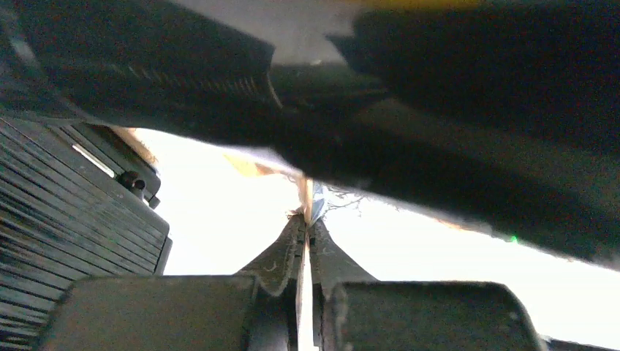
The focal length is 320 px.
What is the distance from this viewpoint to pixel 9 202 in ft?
0.420

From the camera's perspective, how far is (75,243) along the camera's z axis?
15.0cm

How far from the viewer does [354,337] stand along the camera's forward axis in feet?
0.100

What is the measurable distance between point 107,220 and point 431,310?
0.609 ft

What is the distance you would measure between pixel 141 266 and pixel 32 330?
62mm

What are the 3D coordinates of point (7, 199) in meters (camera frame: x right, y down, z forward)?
(-0.124, 0.008, 0.127)

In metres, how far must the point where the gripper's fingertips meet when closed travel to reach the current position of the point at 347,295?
0.117

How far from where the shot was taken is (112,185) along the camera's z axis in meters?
0.176

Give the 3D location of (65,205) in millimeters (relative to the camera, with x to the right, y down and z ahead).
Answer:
(-118, 13, 149)

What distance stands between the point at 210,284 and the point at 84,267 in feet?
0.518

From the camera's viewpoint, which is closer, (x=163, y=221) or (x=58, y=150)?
(x=58, y=150)

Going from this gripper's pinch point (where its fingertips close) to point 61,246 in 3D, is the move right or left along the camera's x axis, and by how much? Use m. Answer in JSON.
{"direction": "left", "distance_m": 0.114}

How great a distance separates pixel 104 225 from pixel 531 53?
19.3 centimetres

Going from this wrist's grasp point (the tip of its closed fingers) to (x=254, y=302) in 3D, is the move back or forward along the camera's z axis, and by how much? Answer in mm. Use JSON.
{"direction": "back", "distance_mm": 115}

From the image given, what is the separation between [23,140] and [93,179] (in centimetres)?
3.5

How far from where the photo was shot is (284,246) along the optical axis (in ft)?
0.320

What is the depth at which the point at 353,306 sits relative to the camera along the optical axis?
0.032 m

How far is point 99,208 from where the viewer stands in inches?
6.54

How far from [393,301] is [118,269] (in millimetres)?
184

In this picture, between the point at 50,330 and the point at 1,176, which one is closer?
the point at 50,330

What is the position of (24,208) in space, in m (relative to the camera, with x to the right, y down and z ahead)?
(-0.122, 0.012, 0.133)

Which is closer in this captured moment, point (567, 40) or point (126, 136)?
point (567, 40)

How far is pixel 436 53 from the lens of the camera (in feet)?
0.137

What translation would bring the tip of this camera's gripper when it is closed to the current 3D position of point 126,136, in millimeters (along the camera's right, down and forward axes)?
(-116, -46, 50)

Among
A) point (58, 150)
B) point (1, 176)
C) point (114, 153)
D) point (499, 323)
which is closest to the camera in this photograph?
point (499, 323)

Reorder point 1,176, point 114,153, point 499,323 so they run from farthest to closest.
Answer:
point 114,153 > point 1,176 > point 499,323

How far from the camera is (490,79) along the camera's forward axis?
0.041 metres
